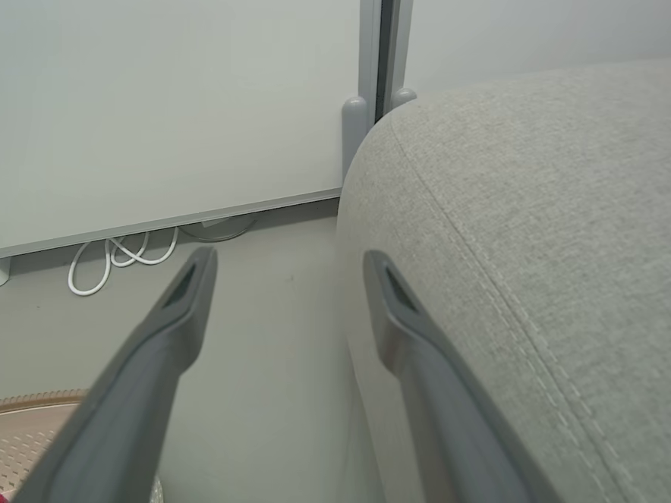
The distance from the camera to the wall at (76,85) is 44 centimetres.
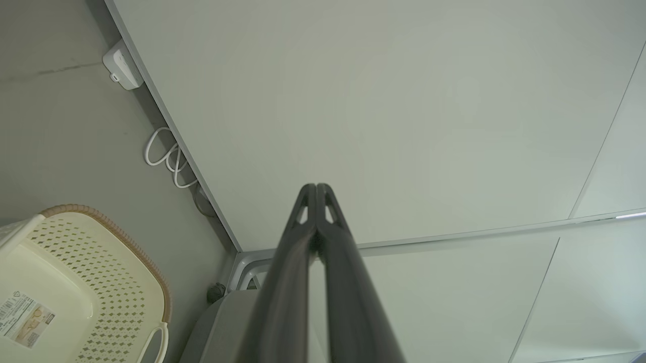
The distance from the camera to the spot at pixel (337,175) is 74 centimetres.
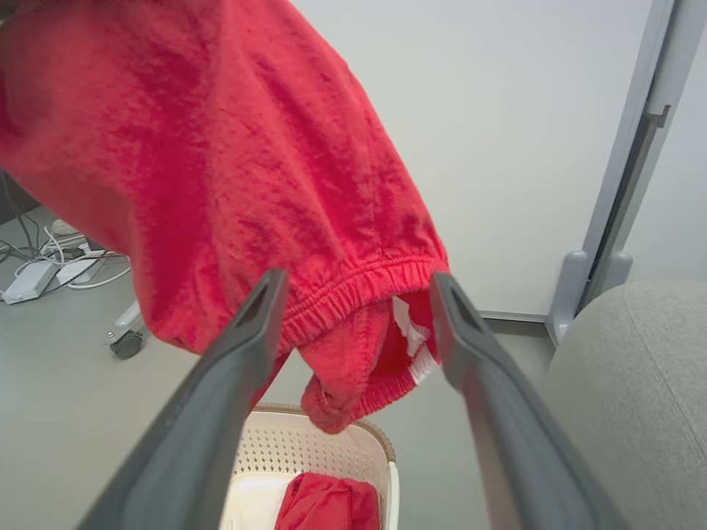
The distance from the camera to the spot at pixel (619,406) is 32 centimetres.
